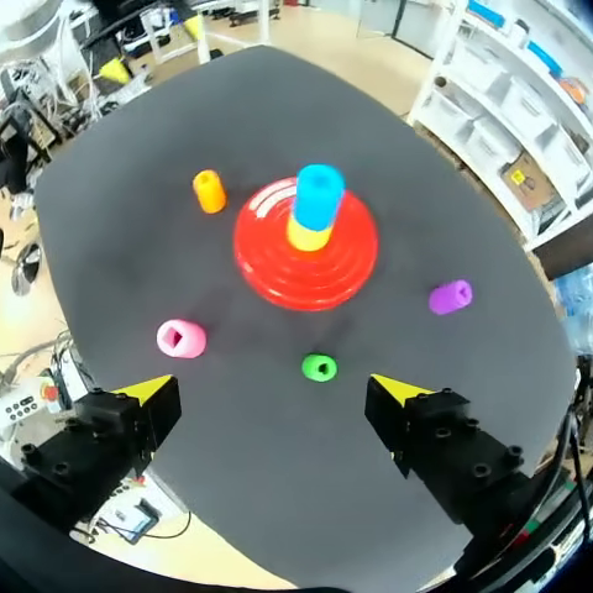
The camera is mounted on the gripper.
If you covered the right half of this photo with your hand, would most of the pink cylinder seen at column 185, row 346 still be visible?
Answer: yes
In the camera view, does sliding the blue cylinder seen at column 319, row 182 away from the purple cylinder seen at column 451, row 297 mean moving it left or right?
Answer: left
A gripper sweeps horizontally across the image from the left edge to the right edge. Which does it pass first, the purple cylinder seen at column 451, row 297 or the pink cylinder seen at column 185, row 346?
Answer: the pink cylinder
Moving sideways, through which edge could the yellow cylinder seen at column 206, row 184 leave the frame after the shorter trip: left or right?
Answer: left
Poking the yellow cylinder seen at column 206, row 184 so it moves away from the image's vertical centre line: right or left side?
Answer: right
